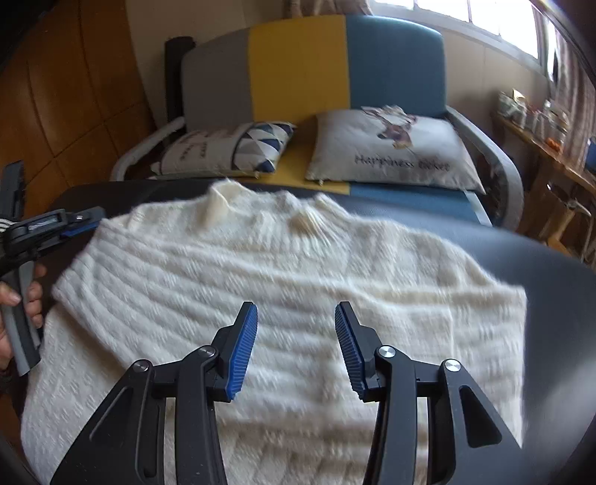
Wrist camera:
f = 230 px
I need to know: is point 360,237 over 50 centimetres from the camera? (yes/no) No
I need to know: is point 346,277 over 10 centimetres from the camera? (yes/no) Yes
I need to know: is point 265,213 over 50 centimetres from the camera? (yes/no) No
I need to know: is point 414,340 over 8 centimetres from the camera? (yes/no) Yes
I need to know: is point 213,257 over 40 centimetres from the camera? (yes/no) No
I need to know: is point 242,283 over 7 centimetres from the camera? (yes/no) Yes
